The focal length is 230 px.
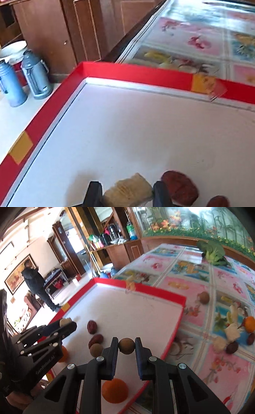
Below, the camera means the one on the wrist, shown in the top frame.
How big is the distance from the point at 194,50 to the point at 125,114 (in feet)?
0.61

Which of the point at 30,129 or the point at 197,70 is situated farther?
the point at 197,70

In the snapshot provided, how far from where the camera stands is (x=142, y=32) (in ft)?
1.25

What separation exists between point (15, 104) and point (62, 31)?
25.14 inches

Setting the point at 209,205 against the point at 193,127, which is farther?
the point at 193,127

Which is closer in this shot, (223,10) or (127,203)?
(127,203)

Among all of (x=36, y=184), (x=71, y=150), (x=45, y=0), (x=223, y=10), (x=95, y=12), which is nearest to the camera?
(x=36, y=184)

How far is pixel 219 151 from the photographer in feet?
0.58

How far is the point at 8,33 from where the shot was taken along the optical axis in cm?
175.9

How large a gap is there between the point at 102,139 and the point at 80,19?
1.35 meters

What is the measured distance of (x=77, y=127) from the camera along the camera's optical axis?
0.682ft

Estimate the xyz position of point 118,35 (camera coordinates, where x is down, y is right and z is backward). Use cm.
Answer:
(-46.7, -6.0, -148.5)

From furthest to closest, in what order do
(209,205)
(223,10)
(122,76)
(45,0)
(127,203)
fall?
(45,0)
(223,10)
(122,76)
(209,205)
(127,203)

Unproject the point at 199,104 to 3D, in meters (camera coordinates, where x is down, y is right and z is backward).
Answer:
(0.000, 0.074, -0.225)

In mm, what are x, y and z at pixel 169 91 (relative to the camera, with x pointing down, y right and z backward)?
(-14, 44, -237)

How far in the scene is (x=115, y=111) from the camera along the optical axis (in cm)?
22.2

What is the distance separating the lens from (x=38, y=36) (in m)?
1.47

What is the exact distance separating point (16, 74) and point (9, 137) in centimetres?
47.2

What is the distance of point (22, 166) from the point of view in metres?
0.17

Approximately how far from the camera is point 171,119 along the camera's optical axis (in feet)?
0.69

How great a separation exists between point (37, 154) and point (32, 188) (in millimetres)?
35

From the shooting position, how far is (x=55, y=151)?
18.6 cm

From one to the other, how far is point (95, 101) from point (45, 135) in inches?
2.50
